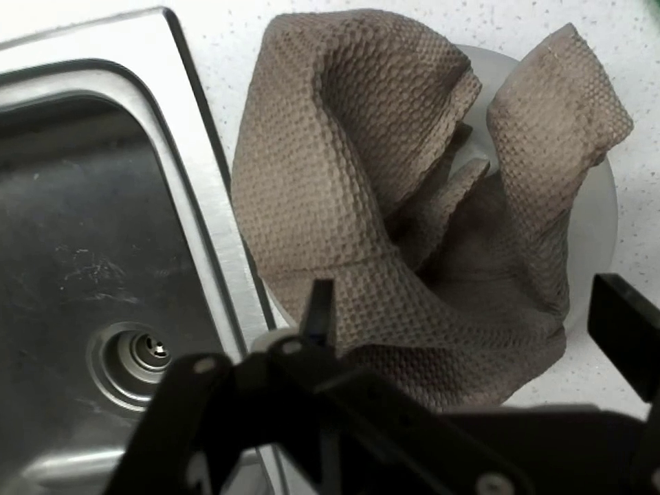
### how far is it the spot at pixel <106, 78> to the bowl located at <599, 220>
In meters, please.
0.360 meters

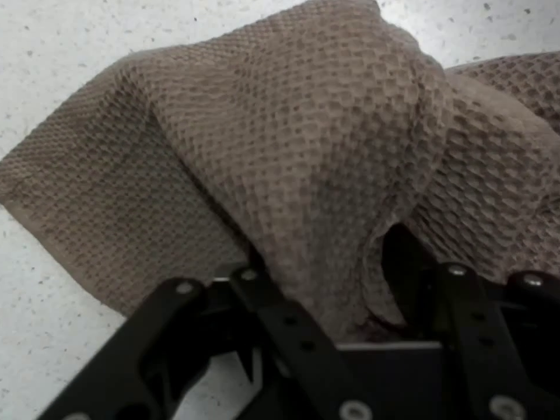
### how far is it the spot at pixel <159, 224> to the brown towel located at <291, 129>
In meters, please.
0.091 meters

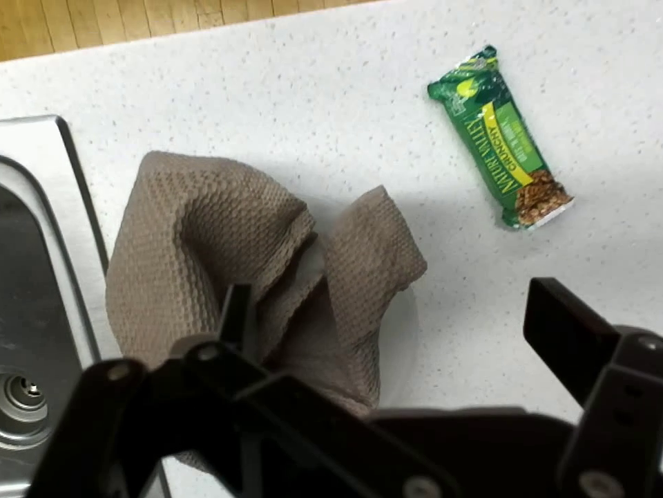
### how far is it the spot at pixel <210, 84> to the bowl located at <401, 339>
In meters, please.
0.258 meters

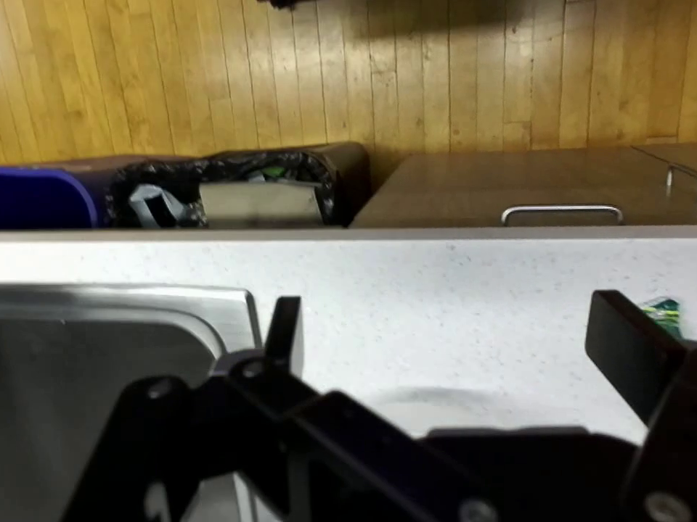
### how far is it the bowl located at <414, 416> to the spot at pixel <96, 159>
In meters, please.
0.872 meters

